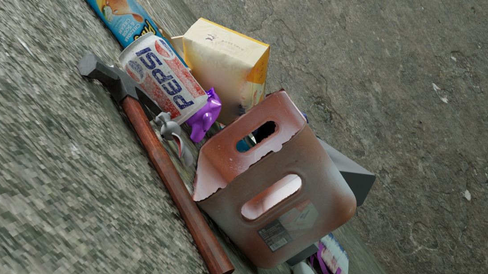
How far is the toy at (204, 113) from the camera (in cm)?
71.8
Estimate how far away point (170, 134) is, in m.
0.574
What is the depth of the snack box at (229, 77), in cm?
77.9
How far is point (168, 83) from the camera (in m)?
0.603
